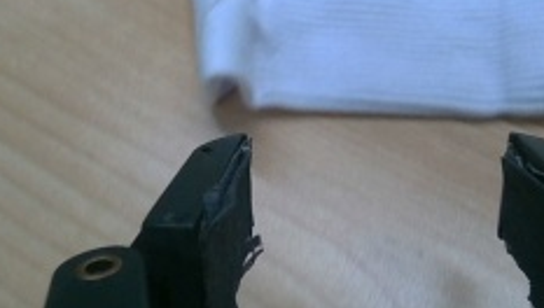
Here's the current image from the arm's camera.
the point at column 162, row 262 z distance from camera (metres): 0.073
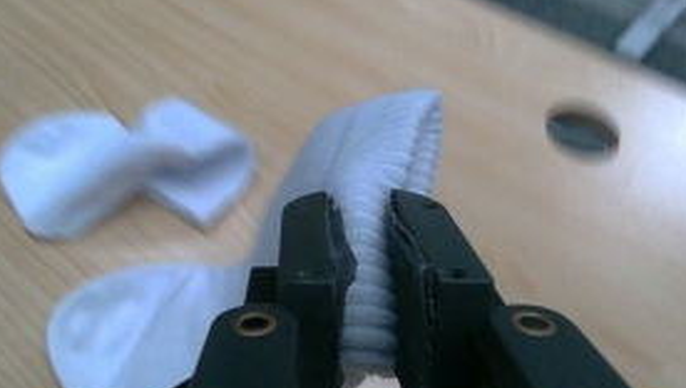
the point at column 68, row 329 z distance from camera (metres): 0.280
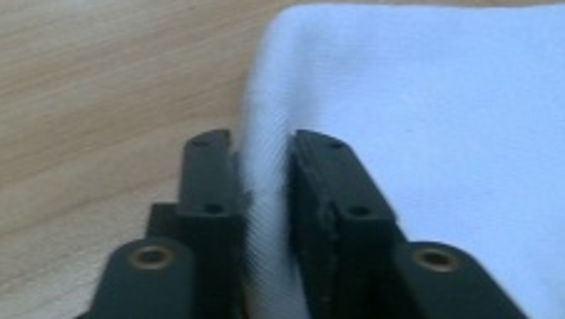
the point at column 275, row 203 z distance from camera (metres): 0.096
